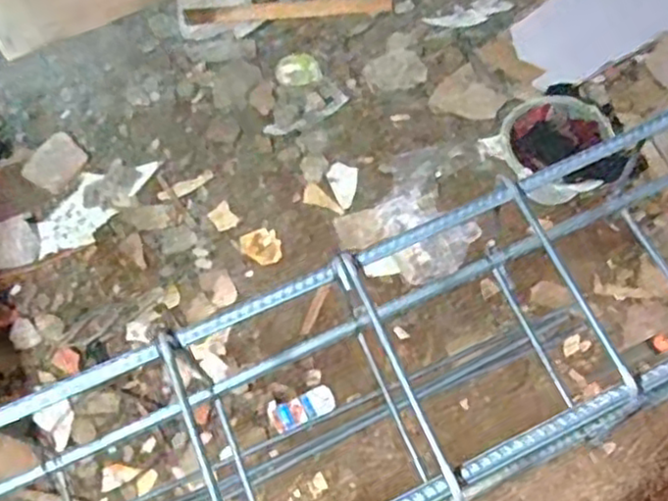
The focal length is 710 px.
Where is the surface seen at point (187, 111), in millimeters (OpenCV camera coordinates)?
(-385, -369, 1945)

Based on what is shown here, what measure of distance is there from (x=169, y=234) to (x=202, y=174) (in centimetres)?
19.7

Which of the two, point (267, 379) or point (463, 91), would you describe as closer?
point (267, 379)

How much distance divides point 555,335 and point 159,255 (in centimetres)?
94.3

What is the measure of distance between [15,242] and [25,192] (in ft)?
0.501

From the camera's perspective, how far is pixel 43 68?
1.958m

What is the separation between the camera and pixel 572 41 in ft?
7.327

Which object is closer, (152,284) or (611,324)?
(611,324)

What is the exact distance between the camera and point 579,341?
1.500 m

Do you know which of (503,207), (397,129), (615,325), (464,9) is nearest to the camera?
(615,325)

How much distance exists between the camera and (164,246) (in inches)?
68.64

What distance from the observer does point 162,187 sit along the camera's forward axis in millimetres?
1845

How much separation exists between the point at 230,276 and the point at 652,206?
3.272 feet

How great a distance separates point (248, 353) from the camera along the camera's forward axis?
1.584 m

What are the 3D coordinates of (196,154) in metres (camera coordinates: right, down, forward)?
(-0.353, -0.248, 1.892)

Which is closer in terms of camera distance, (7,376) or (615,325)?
(615,325)

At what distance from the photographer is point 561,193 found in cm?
159.9

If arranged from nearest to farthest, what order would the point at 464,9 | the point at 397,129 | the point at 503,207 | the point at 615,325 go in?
the point at 615,325 < the point at 503,207 < the point at 397,129 < the point at 464,9

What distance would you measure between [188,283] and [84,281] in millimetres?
244

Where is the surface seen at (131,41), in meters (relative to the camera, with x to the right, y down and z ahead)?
(-0.543, -0.565, 2.002)

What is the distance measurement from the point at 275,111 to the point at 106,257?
0.579 m

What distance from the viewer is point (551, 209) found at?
1.624 metres

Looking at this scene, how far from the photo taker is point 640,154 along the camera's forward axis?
164.0cm
